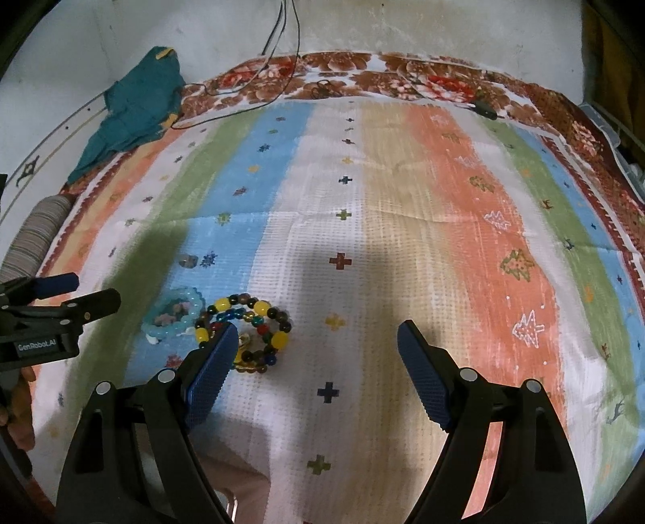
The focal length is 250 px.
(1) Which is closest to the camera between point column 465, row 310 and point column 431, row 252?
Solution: point column 465, row 310
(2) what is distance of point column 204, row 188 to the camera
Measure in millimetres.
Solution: approx. 330 mm
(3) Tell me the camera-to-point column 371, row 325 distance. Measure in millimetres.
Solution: approx. 190 mm
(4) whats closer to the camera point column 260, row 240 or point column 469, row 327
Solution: point column 469, row 327
